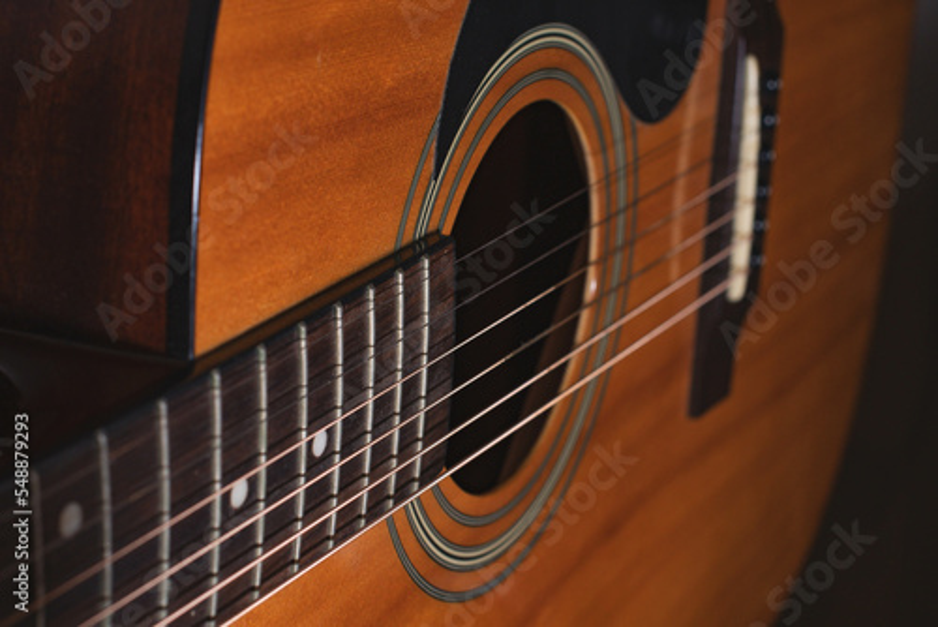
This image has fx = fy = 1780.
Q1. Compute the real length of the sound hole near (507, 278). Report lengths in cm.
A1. I'd put the sound hole near (507, 278) at 9.8 centimetres.

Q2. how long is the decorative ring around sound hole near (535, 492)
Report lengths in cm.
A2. I'd guess 14.1 centimetres.

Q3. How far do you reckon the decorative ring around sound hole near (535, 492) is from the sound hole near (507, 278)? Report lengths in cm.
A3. Looks like 5.8 centimetres.

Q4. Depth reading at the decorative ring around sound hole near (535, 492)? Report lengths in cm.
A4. Close to 45.4 centimetres.

